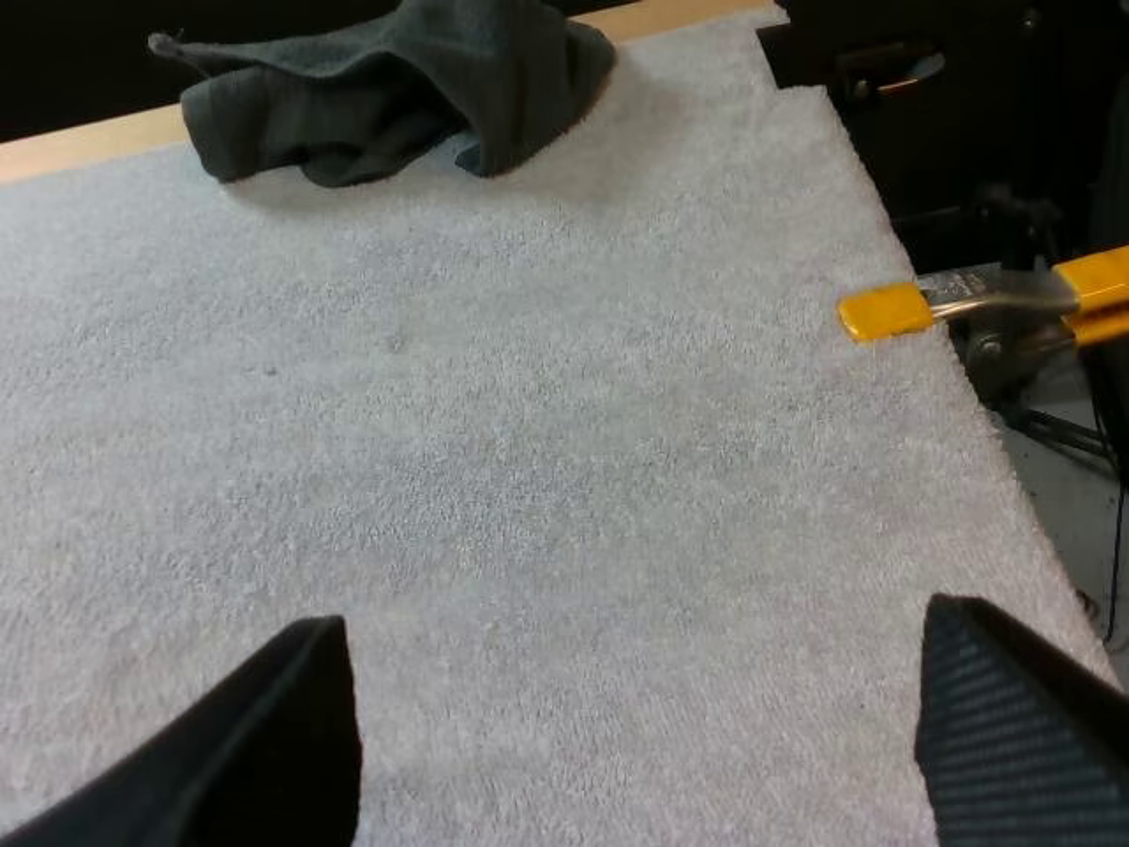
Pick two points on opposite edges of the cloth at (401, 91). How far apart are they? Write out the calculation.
Physical size ≈ 23.8 cm
Opposite edges: (183, 106), (605, 77)
Size in the image = √((605 - 183)² + (106 - 77)²) = 423 px
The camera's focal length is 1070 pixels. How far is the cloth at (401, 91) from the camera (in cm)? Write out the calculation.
Depth = focal length · physical size / size in the image = 1070 · 23.8 / 423 = 60.2 cm
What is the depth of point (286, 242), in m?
0.589
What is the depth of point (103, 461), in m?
0.494
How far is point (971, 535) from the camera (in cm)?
38.8
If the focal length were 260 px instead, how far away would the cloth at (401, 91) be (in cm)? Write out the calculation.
Depth = focal length · physical size / size in the image = 260 · 23.8 / 423 = 14.6 cm
